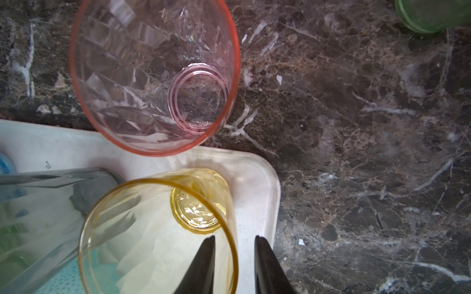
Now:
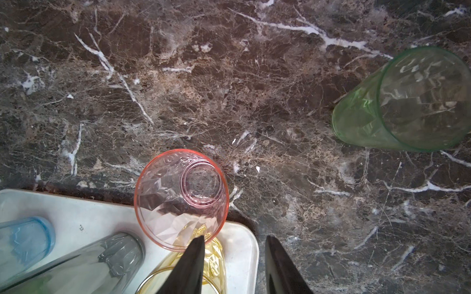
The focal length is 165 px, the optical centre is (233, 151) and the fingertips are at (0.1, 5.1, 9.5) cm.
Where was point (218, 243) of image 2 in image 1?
[222, 180]
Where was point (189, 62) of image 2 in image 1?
out of view
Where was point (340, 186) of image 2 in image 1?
[401, 101]
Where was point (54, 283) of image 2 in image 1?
out of view
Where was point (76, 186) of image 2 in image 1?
[36, 112]
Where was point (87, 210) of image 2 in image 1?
[53, 142]
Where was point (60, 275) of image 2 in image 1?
out of view
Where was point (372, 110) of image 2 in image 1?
out of view
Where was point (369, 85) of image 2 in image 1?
out of view
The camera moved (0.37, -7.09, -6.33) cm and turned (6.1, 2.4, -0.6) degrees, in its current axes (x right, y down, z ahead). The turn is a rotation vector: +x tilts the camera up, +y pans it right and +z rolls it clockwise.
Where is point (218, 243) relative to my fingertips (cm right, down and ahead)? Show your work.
Match in image 1: (222, 180)
Lens distortion: small, but non-square pixels can throw off triangulation
Depth: about 22.2 cm
Right of the camera: about -2.0 cm
Down from the camera: about 11.6 cm
Offset = (right, down, depth) - fingertips = (-2.0, 11.6, 22.2) - (0.1, 5.1, 9.5) = (-2.1, 6.5, 12.7) cm
Is that point where the fingertips would close? no
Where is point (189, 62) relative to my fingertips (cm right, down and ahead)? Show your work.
Match in image 1: out of view, so can't triangulate
Depth: about 23.6 cm
Right of the camera: about -6.3 cm
Down from the camera: about -11.9 cm
Offset = (right, down, depth) - fingertips = (-6.3, -11.9, 23.6) - (0.1, 5.1, 9.5) = (-6.4, -17.0, 14.1) cm
Is that point where the fingertips would close? no
